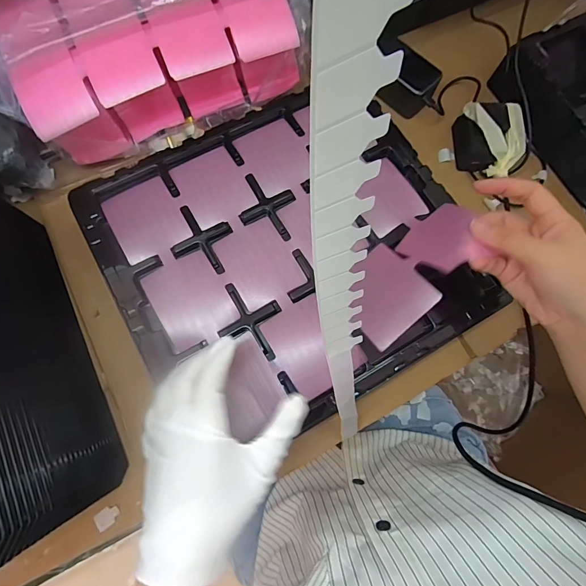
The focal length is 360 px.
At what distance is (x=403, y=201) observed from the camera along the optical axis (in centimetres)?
40.4

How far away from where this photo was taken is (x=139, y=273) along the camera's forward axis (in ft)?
1.211

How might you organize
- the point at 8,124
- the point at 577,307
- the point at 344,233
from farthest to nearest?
the point at 8,124 > the point at 577,307 > the point at 344,233

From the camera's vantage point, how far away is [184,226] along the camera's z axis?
389mm

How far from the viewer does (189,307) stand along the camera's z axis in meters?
0.363

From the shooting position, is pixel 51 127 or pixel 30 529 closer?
pixel 30 529

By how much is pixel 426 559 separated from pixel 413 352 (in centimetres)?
16.8

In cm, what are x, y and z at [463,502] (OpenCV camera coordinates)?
(13.2, 16.2, 28.8)

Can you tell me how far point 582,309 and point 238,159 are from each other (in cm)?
36.1

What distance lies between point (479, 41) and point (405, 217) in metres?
0.337

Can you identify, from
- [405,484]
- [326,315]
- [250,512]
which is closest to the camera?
[326,315]

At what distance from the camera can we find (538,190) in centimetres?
30.8

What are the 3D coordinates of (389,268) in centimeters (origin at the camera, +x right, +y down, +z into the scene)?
(9.3, -2.4, 35.0)

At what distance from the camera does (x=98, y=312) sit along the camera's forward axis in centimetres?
43.1

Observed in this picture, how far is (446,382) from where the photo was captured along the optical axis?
3.102 ft

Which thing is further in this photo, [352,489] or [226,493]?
[352,489]

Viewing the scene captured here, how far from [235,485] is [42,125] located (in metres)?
0.414

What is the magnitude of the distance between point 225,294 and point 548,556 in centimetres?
31.0

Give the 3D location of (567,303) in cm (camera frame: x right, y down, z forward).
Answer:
(22.0, 0.8, 29.7)

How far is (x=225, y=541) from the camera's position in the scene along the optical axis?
253 millimetres

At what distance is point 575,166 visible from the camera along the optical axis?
0.486 m

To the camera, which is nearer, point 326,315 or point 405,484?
point 326,315

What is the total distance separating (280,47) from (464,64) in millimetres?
313
